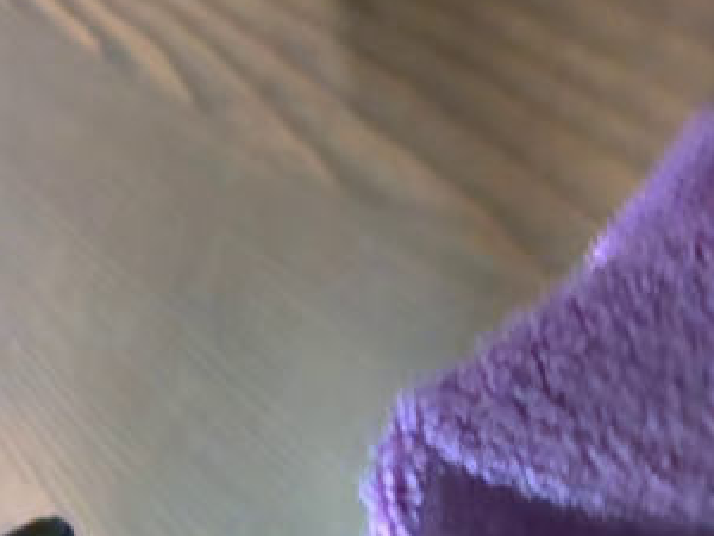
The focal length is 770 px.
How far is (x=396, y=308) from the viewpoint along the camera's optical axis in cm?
22.1

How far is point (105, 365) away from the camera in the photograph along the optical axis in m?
0.309

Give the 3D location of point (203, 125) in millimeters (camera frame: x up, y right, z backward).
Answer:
(49, -51, -275)

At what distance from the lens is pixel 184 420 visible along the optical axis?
0.279 meters

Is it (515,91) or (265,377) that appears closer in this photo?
(515,91)

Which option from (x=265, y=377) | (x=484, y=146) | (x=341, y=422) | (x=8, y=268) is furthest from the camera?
(x=8, y=268)

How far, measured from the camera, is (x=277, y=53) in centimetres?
25.4

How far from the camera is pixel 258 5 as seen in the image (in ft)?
0.852

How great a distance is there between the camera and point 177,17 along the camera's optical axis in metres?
0.286

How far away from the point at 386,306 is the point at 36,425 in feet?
0.629

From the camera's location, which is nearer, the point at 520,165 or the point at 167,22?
the point at 520,165

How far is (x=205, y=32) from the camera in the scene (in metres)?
0.276

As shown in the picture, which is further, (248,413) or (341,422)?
(248,413)

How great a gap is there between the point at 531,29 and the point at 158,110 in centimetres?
14.9

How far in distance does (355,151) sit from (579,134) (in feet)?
0.233

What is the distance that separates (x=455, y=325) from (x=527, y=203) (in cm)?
3.8

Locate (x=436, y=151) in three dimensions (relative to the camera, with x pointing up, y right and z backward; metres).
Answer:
(0.032, 0.023, -0.214)

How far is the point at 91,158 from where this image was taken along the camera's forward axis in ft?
1.040

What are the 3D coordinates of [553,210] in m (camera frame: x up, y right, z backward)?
(0.014, 0.050, -0.191)

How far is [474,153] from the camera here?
0.677ft

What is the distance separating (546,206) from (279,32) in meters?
0.111

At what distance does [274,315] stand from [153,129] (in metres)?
0.090

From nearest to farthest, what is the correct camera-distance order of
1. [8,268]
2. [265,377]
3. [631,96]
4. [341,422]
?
[631,96] < [341,422] < [265,377] < [8,268]
